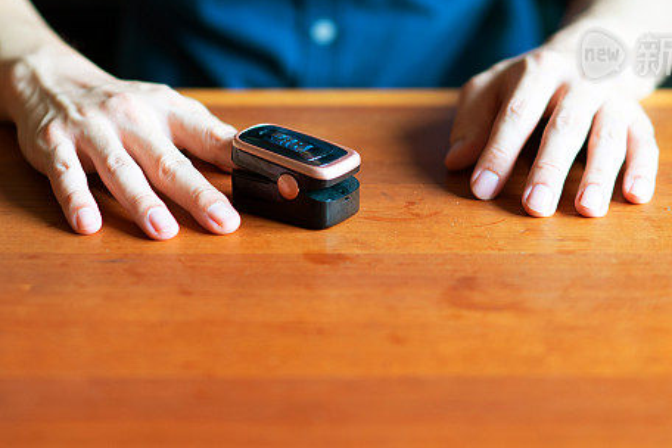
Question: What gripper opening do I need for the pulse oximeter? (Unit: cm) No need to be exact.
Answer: 4 cm.

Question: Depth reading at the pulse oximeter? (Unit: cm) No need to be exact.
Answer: 64 cm.

